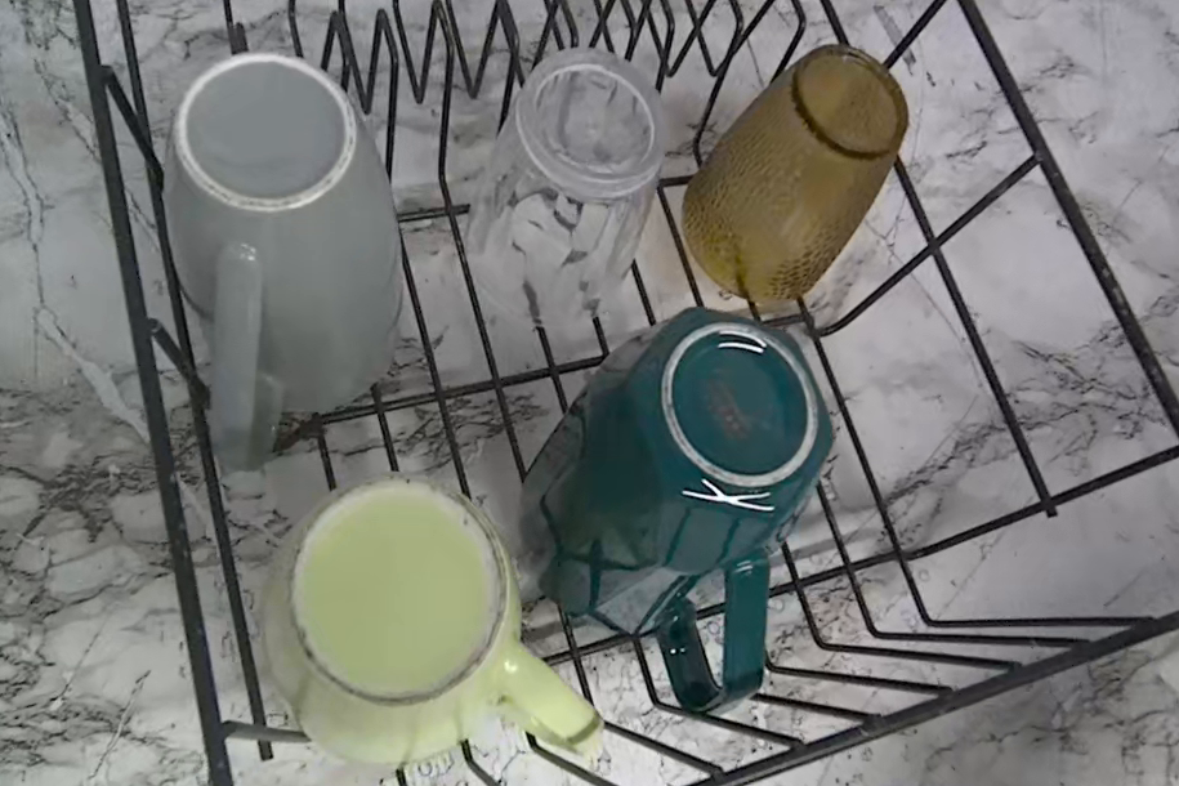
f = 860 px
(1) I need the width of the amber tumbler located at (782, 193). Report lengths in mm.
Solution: 62 mm.
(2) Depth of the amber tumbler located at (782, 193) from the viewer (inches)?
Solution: 13.4 in.
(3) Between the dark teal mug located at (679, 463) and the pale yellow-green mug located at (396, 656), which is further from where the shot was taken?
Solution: The dark teal mug.
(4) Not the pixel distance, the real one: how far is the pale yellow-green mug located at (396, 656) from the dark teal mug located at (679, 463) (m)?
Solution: 0.093 m.
